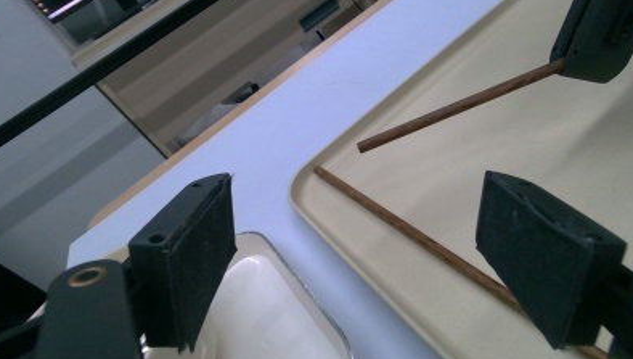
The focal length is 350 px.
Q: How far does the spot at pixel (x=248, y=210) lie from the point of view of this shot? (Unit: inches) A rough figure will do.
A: It's roughly 12 in from the lens.
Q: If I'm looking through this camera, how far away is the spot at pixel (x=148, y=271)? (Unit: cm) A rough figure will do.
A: It's 7 cm away.
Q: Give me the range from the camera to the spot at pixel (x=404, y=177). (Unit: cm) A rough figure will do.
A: Roughly 24 cm.
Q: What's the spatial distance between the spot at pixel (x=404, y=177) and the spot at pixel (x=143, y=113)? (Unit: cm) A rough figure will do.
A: Approximately 134 cm.
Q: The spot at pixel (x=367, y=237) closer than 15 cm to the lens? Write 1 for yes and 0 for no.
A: 0
